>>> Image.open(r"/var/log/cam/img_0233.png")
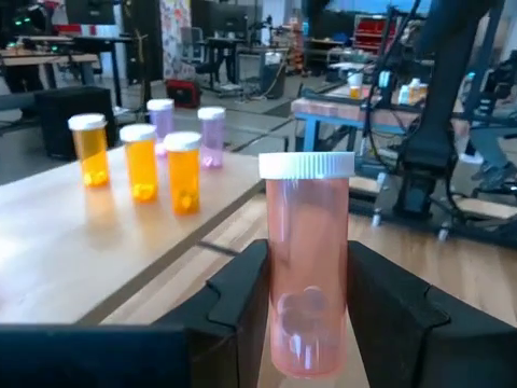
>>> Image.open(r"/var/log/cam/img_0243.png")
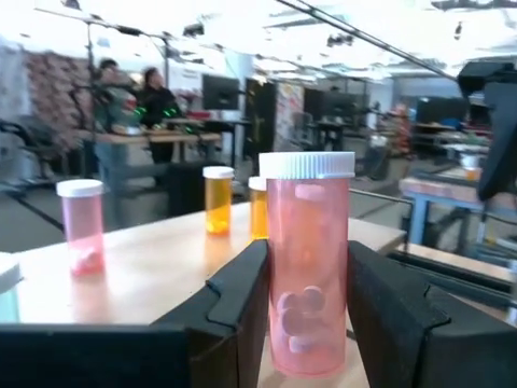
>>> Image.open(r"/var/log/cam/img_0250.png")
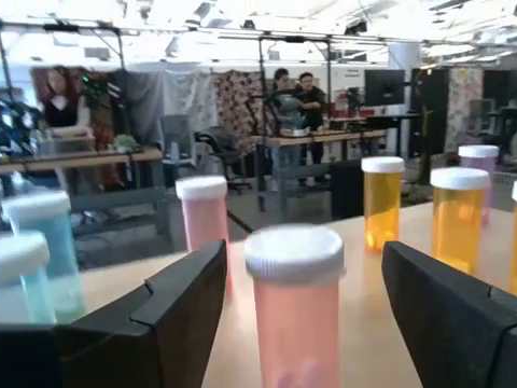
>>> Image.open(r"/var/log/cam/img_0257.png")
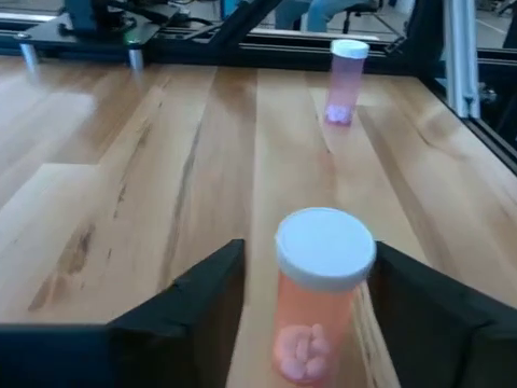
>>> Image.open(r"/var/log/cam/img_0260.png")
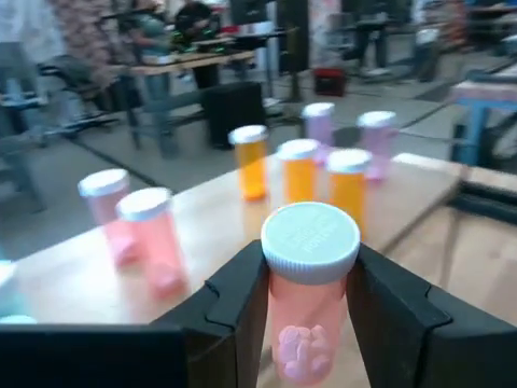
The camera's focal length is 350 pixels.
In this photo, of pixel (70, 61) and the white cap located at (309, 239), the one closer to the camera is the white cap located at (309, 239).
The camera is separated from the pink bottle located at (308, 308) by 0.096 m.
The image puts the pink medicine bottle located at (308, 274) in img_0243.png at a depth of 0.095 m.
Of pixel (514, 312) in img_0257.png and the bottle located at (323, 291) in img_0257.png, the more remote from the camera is the bottle located at (323, 291) in img_0257.png.
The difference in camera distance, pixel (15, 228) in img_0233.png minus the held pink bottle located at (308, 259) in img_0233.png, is 0.166 m.
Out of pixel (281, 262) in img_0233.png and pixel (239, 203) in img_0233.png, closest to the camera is pixel (281, 262) in img_0233.png.
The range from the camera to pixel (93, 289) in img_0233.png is 0.204 m.
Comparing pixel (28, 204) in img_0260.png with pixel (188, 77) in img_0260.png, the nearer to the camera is pixel (28, 204) in img_0260.png.
